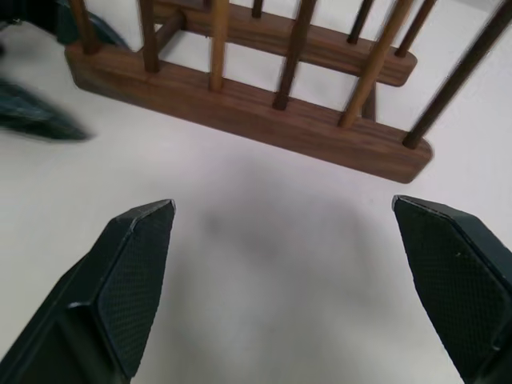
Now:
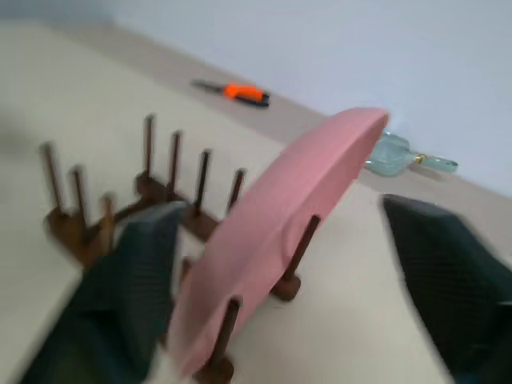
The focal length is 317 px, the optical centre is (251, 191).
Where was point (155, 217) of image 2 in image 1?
on the gripper
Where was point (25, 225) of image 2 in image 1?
[40, 53]
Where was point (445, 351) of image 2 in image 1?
on the gripper
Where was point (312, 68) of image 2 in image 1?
out of view
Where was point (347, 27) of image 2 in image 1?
out of view
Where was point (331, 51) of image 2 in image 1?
out of view
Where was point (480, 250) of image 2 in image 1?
on the gripper
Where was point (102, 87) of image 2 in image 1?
out of view
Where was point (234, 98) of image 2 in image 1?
out of view
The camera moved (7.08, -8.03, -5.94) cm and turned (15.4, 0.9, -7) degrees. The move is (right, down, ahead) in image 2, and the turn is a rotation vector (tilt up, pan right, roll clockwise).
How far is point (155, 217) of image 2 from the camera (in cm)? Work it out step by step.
Match in image 1: it moves with the camera, so can't triangulate
Estimated depth: about 8.4 cm
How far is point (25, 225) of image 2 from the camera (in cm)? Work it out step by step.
Match in image 1: (40, 53)
Lens distortion: small
Corrected for the turn = (40, 53) rotated by (-15.4, -0.9, 7) degrees = (63, 122)
Parallax in y = 122 - 225 = -103 px
Pixels from centre = 122 - 191 = -69 px
Depth = (focal length * move down - pixels from centre * move ahead) / parallax = (317 * (-8.03) - (-69) * (-5.94)) / (-103) = (-2545.51 - 409.86) / (-103) = -2955.37 / (-103) = 28.7 cm
